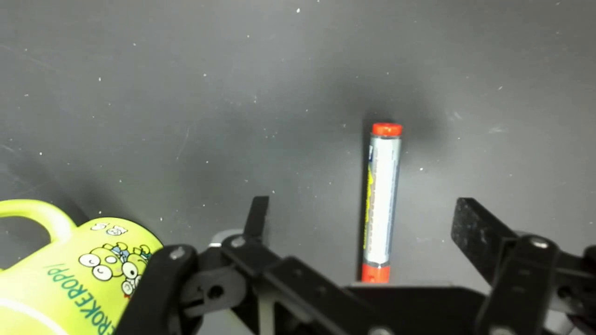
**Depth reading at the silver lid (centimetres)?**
silver lid not found

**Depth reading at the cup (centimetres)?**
19

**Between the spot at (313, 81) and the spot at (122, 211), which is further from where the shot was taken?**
spot at (122, 211)

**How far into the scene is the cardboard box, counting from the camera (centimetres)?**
not visible

